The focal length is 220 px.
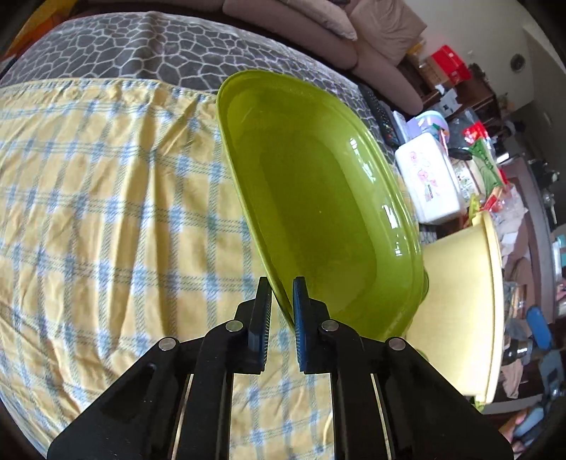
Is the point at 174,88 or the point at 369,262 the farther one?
the point at 369,262

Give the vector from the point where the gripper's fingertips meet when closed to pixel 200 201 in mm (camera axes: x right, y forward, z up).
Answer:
(-62, 31, 55)

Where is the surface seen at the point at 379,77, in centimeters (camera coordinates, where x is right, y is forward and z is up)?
(49.3, 82.7, 75.8)

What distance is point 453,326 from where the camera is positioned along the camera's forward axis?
0.570 ft

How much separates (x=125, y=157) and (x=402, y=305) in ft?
0.948

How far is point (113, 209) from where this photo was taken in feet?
0.396

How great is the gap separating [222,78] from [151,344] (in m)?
0.280

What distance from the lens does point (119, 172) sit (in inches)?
5.04

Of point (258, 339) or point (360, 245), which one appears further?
point (360, 245)

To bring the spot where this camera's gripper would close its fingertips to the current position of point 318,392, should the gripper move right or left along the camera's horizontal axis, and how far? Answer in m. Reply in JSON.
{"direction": "right", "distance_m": 0.035}

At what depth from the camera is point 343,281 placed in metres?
0.205

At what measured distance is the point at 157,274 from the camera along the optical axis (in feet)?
0.417

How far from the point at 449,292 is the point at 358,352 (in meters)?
0.218

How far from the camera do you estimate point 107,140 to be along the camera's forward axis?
4.96 inches

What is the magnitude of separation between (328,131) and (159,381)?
276 mm

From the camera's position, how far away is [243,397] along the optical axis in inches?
5.07

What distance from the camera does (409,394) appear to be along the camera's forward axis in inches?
1.68

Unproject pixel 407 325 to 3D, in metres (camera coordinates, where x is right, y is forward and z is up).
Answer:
(0.126, 0.176, -0.097)

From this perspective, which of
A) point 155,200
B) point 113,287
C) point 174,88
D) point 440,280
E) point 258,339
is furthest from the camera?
point 440,280

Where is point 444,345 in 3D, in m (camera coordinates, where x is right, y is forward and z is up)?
(0.194, 0.176, -0.139)

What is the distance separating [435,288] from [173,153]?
0.313m

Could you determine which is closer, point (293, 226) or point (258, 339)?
point (258, 339)

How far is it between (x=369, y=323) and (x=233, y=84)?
24.9cm

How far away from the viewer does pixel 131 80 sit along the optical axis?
14.7 cm

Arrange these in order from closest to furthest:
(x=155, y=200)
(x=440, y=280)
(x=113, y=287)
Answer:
(x=113, y=287) < (x=155, y=200) < (x=440, y=280)

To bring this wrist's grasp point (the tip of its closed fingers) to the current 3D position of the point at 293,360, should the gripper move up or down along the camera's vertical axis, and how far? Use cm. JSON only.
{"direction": "down", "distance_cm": 7.7}

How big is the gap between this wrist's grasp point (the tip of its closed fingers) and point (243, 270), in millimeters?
45
